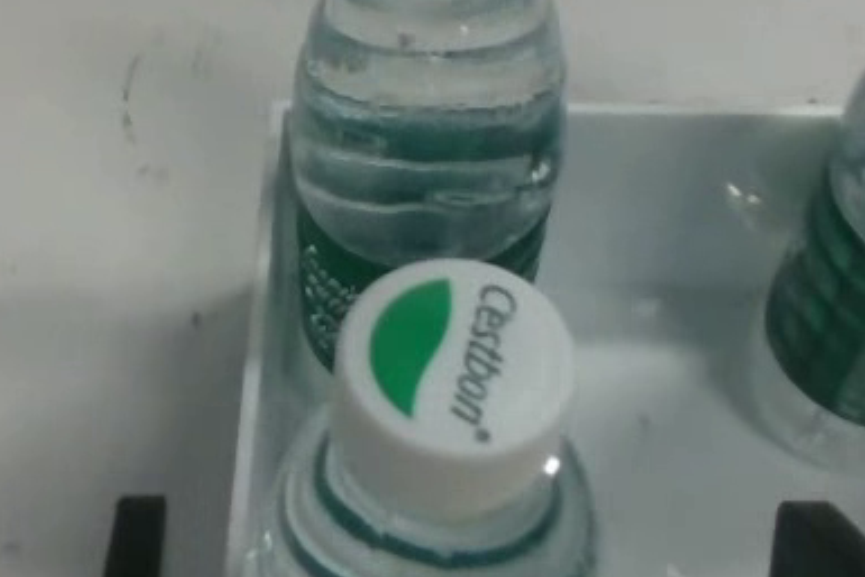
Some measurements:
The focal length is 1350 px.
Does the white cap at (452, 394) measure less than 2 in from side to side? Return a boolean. True
